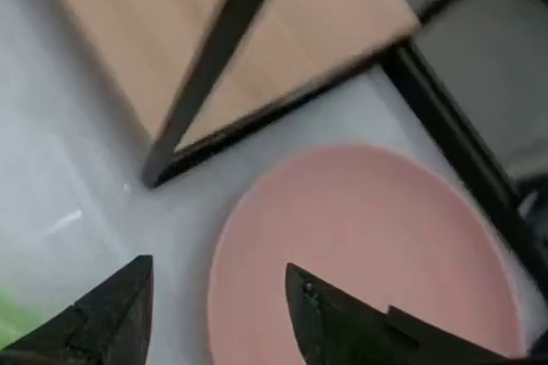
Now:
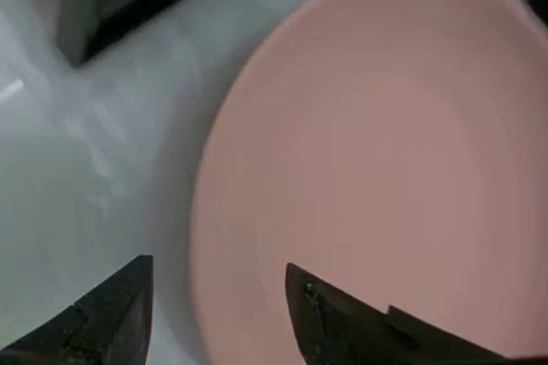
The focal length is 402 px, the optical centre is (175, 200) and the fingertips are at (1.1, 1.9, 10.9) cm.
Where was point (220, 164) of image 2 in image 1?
[233, 254]
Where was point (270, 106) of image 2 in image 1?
[267, 220]
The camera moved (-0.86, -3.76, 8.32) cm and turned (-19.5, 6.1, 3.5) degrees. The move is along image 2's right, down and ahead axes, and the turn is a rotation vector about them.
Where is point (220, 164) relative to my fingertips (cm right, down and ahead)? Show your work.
Same point in image 1: (233, 254)
Lens distortion: small
With the camera's turn undone = (233, 254) rotated by (19.5, -6.1, -3.5) degrees = (189, 113)
Parallax in y = 113 - 164 = -51 px
Pixels from centre = 113 - 200 = -87 px
Depth = (focal length * move down - pixels from centre * move ahead) / parallax = (402 * (-3.76) - (-87) * 8.32) / (-51) = (-1511.52 - (-723.84)) / (-51) = -787.68 / (-51) = 15.4 cm
Right of the camera = (x - centre x) * depth / focal length = (220 - 175) * 15.4 / 402 = 1.7 cm
Down from the camera = (y - centre y) * depth / focal length = (164 - 200) * 15.4 / 402 = -1.4 cm
From the fingertips = (right, down, depth) - fingertips = (1.7, -1.4, 15.4) - (1.1, 1.9, 10.9) = (0.6, -3.3, 4.5) cm
Would closing now pinch that exact spot? no
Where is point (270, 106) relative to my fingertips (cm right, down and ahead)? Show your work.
Same point in image 1: (267, 220)
Lens distortion: small
With the camera's turn undone = (267, 220) rotated by (19.5, -6.1, -3.5) degrees = (222, 76)
Parallax in x = 222 - 270 = -48 px
Pixels from centre = 222 - 175 = 47 px
Depth = (focal length * move right - pixels from centre * move ahead) / parallax = (402 * (-0.86) - 47 * 8.32) / (-48) = (-345.72 - 391.04) / (-48) = -736.76 / (-48) = 15.3 cm
Right of the camera = (x - centre x) * depth / focal length = (270 - 175) * 15.3 / 402 = 3.6 cm
Down from the camera = (y - centre y) * depth / focal length = (106 - 200) * 15.3 / 402 = -3.6 cm
From the fingertips = (right, down, depth) - fingertips = (3.6, -3.6, 15.3) - (1.1, 1.9, 10.9) = (2.5, -5.5, 4.4) cm
Would closing now pinch that exact spot? no
